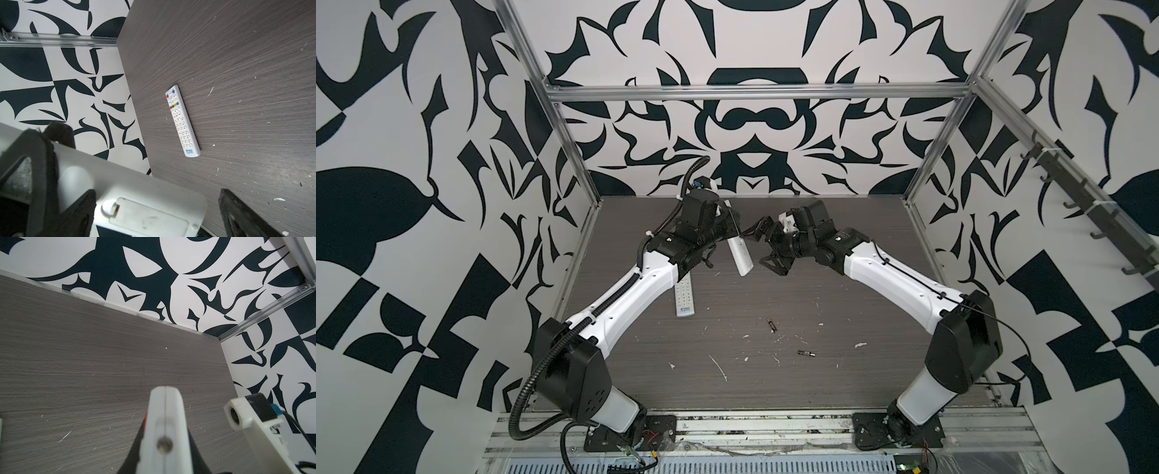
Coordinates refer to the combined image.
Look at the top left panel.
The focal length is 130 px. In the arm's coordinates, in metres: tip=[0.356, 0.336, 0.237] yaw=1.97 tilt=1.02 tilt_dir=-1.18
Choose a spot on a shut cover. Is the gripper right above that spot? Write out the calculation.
Shut cover: at (148, 217)
Going straight down, the gripper lands at: (281, 119)
Gap right in the image ≈ -0.002 m
Gap up in the image ≈ -0.020 m
Image right, in the arm's axes = (cos(yaw), sin(yaw)) = (cos(1.97), sin(1.97)) = (-0.389, 0.921)
Image up, in the arm's axes = (-sin(yaw), cos(yaw)) = (-0.921, -0.389)
Move = gap right × image right + gap up × image up = -0.002 × (-0.389, 0.921) + (-0.020) × (-0.921, -0.389) = (0.019, 0.006) m
New position = tip + move = (0.356, 0.336) + (0.019, 0.006) = (0.375, 0.342) m
Length of the move = √(0.019² + 0.006²) = 0.01992 m
Lined up (within 0.02 m)? 0.01992 < 0.02, so yes
